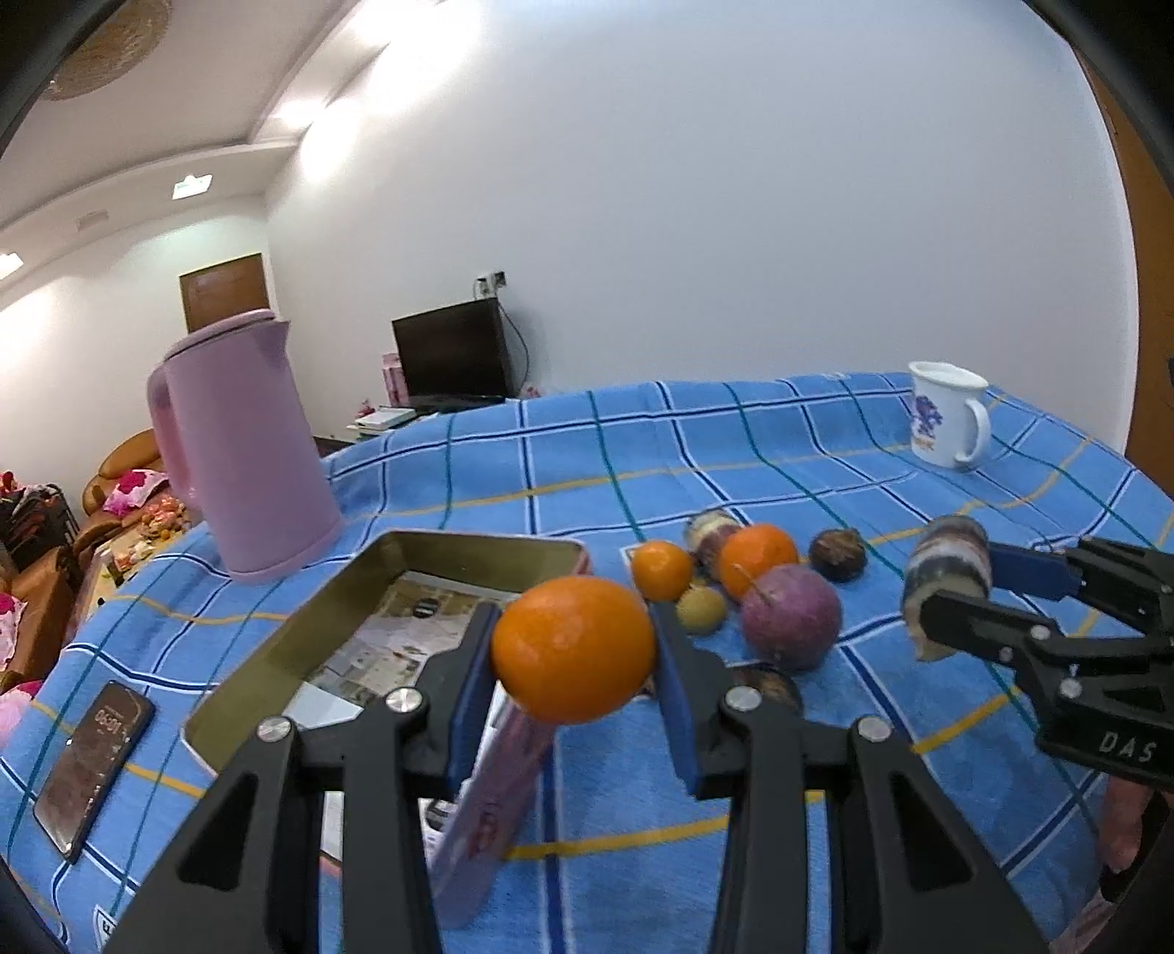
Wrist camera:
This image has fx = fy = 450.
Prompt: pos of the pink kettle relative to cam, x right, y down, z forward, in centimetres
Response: [-27.7, -4.1, 29.3]

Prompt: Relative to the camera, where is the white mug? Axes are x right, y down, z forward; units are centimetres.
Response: [38.1, -8.0, 32.9]

